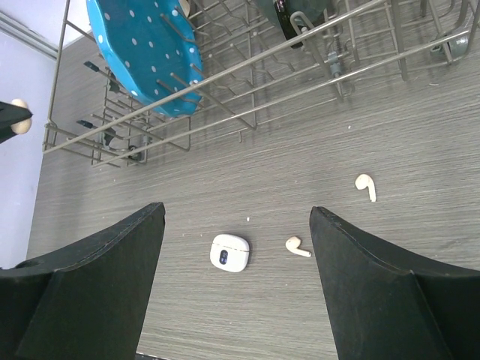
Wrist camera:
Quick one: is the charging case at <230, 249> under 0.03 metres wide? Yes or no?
no

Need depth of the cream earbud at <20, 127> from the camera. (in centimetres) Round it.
about 46 centimetres

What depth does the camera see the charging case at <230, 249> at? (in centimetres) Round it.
about 37 centimetres

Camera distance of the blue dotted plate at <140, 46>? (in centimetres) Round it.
about 33 centimetres

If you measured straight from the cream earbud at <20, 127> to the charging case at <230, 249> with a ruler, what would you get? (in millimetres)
about 388 millimetres

